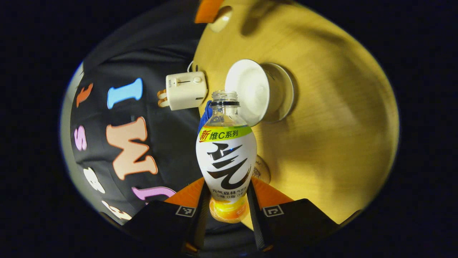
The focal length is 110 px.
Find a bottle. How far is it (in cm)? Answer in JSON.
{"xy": [226, 147], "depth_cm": 8.0}
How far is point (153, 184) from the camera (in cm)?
49.3
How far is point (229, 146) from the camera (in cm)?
8.0
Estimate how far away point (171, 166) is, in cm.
56.2
